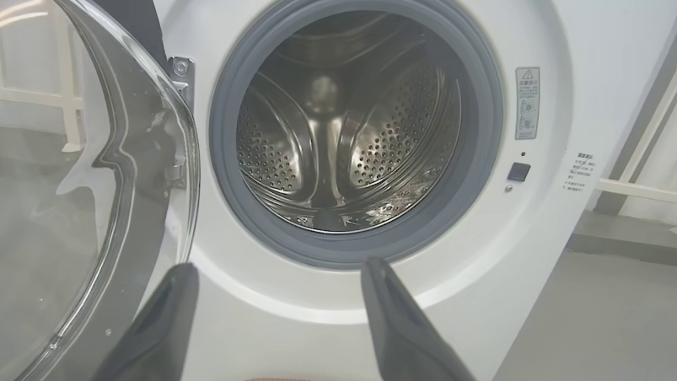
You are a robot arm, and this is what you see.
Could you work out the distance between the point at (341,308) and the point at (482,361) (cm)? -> Around 22.3 cm.
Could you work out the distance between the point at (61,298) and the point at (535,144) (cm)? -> Around 49.3 cm.
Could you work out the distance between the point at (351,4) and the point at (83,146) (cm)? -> Around 27.0 cm.
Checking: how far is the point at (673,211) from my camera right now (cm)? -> Around 158.0 cm.
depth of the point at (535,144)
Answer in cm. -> Around 49.4 cm.
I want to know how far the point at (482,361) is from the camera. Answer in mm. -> Around 604 mm.
